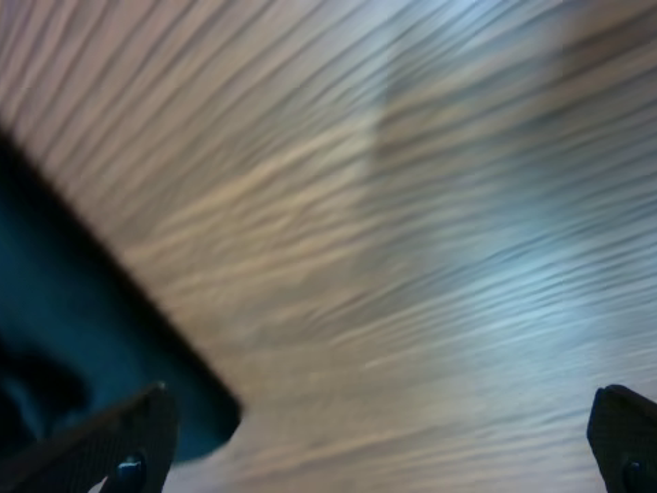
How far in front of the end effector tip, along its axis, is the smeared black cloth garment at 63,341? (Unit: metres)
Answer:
The smeared black cloth garment at 63,341: 0.141 m.
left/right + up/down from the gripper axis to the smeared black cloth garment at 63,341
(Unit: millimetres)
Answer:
Move 192 mm left and 90 mm down.
